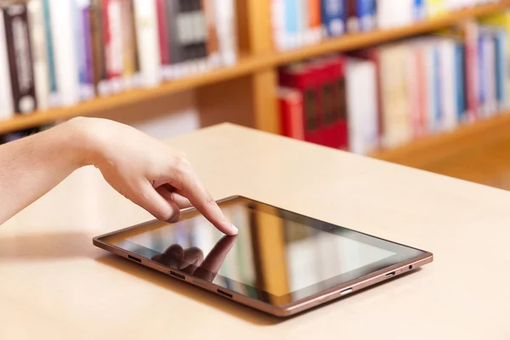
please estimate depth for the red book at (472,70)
10.7 feet
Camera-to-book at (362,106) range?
9.9 feet
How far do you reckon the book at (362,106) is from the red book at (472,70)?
1.2 feet
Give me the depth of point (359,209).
5.2 feet
